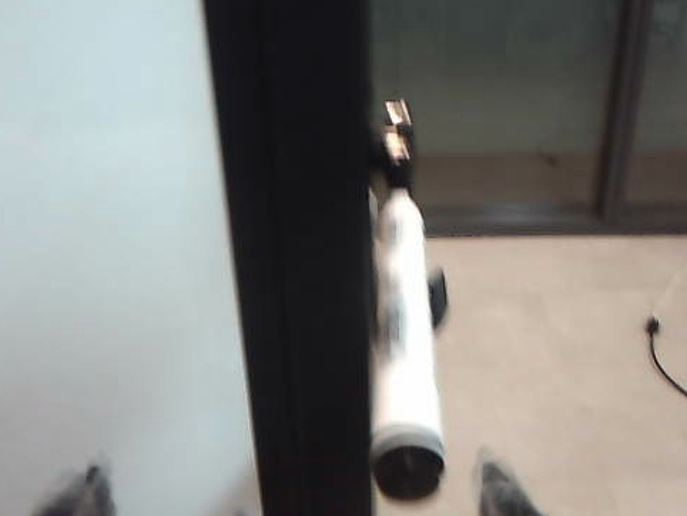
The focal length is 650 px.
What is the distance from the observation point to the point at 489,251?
6.539 feet

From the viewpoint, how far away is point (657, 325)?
1.638m

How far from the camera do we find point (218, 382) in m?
0.195

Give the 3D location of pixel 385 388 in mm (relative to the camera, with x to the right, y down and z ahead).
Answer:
(9, 29, 146)

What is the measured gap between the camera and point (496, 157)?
198.4cm

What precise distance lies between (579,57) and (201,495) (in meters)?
1.863

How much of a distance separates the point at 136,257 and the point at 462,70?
180.0 centimetres

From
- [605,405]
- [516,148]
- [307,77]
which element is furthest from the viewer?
[516,148]

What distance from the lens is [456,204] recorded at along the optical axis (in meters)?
2.063

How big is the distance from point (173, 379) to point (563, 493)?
115.5cm

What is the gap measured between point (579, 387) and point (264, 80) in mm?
1455

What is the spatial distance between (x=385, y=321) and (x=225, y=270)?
45 mm

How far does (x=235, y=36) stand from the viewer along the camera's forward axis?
137 millimetres

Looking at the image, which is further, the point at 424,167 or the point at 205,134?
the point at 424,167

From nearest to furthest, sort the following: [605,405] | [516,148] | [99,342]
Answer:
[99,342] → [605,405] → [516,148]

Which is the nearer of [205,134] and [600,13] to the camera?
[205,134]

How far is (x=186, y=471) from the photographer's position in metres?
0.216

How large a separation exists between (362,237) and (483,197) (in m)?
1.966

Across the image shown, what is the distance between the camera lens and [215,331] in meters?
0.185

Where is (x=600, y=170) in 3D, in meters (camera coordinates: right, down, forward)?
(0.793, -0.270, 1.977)

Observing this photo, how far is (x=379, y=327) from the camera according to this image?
163mm

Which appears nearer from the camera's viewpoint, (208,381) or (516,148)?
(208,381)

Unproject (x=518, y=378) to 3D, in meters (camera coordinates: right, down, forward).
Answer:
(0.396, 0.272, 1.480)
